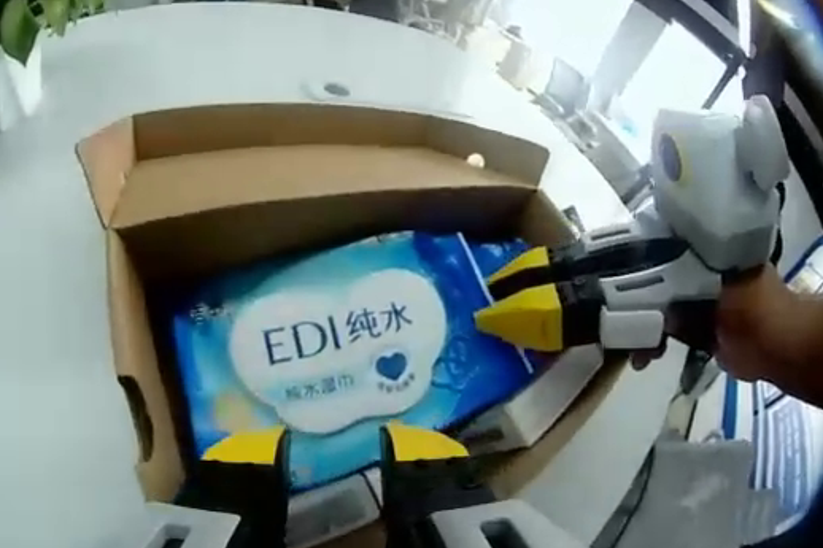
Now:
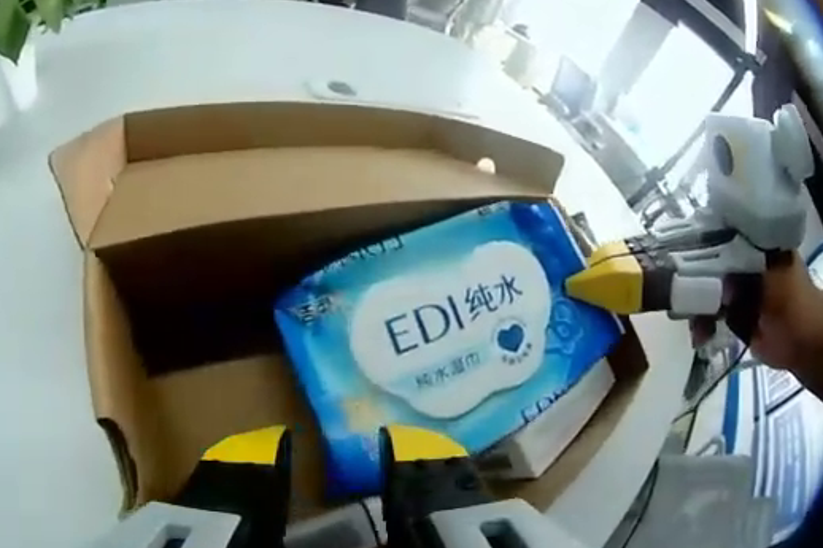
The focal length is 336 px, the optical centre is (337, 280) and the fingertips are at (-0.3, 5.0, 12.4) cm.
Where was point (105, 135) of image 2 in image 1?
[118, 133]
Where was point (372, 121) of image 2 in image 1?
[368, 120]
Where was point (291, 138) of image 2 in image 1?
[291, 137]
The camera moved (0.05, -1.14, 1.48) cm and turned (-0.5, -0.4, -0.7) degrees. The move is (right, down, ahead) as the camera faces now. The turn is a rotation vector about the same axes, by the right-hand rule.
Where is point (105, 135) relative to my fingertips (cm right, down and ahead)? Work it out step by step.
Same point in image 1: (118, 133)
Lens distortion: too large to triangulate
Estimated depth ≈ 14.5 cm
Right of the camera ≈ -13.2 cm
Down from the camera ≈ -8.2 cm
Offset = (right, down, depth) - fingertips = (-13.2, -8.2, 14.5) - (-0.3, 5.0, 12.4) = (-12.9, -13.2, 2.1) cm
Between the fingers? no
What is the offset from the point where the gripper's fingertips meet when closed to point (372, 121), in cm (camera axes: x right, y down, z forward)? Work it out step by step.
Same point in image 1: (368, 120)
Lens distortion: small
Without the rotation = (368, 120) rotated by (0.5, 0.4, 0.7) degrees = (372, 117)
Disparity in y = 117 - 121 = -4 px, too small to triangulate
Estimated depth ≈ 28.4 cm
Right of the camera ≈ 3.3 cm
Down from the camera ≈ -14.6 cm
Offset = (right, down, depth) - fingertips = (3.3, -14.6, 28.4) - (-0.3, 5.0, 12.4) = (3.6, -19.6, 16.0) cm
Between the fingers? no
